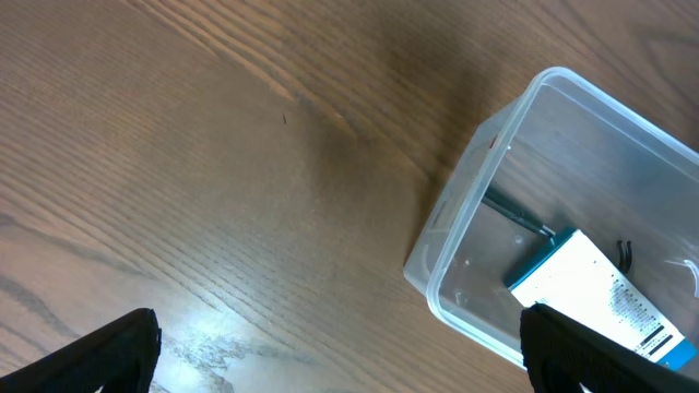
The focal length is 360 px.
What's the horizontal offset of the container at (601, 174) from the tool tip in this view? 24.5 cm to the right.
The container at (601, 174): how far in front of the fingers, along the direction the hand points? About 25.1 cm.
